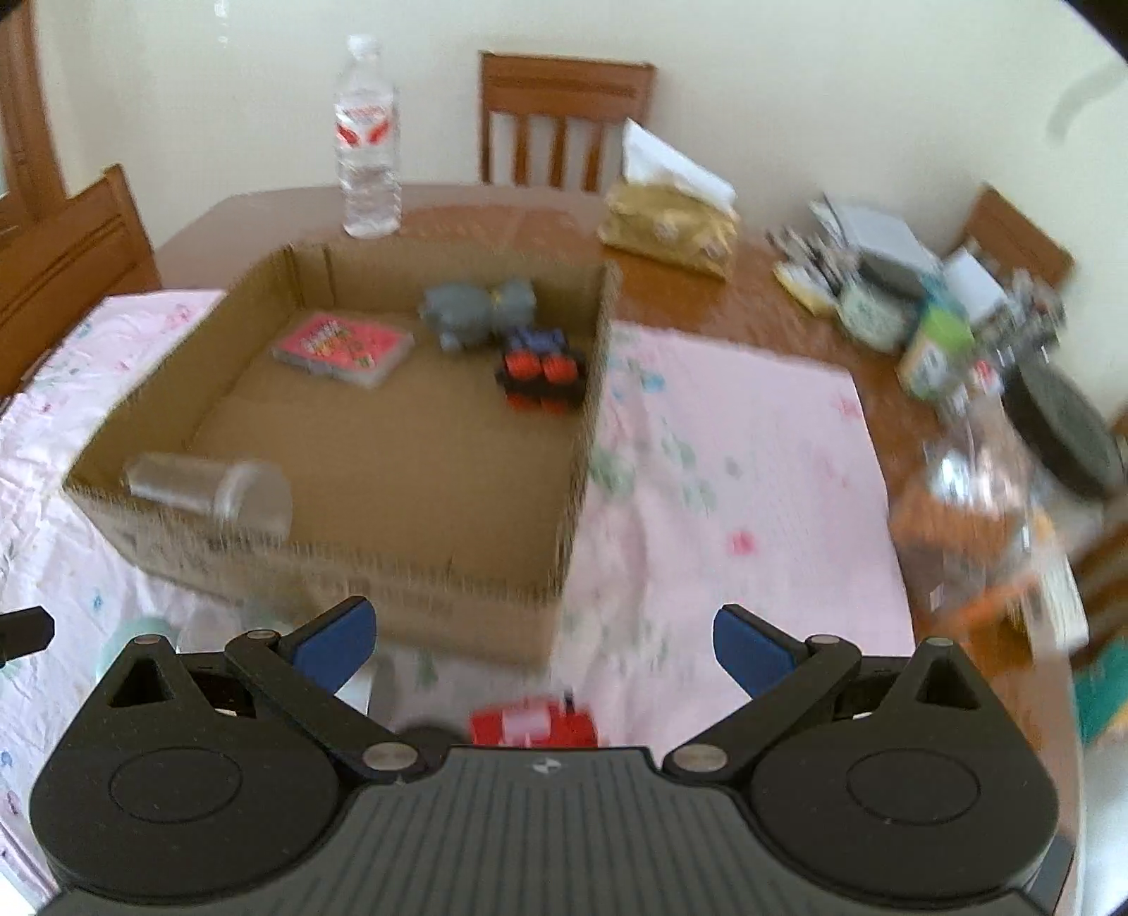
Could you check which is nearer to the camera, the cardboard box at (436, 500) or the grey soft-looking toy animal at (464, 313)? The cardboard box.
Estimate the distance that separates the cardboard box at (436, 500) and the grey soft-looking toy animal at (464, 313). Approximately 4.8 in.
